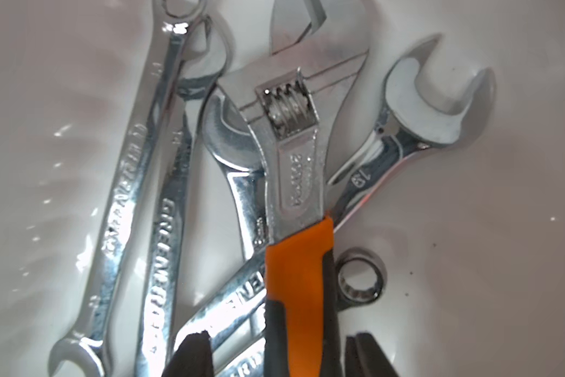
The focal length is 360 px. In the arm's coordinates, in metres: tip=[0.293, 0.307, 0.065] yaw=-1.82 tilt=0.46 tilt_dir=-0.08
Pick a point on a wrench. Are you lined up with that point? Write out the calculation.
Wrench: pixel (81, 347)
Spot straight below the gripper: (296, 303)
Gap right in the image ≈ -0.093 m
Gap up in the image ≈ -0.030 m
Image right, in the arm's axes = (cos(yaw), sin(yaw)) = (cos(-1.82), sin(-1.82)) = (-0.247, -0.969)
Image up, in the arm's axes = (-sin(yaw), cos(yaw)) = (0.969, -0.247)
Move = gap right × image right + gap up × image up = -0.093 × (-0.247, -0.969) + (-0.030) × (0.969, -0.247) = (-0.006, 0.098) m
Goal = tip + move = (0.293, 0.307) + (-0.006, 0.098) = (0.287, 0.405) m
Distance to move = √((-0.006)² + 0.098²) = 0.098 m
Lined up (within 0.02 m)? 0.098 ≥ 0.02, so no
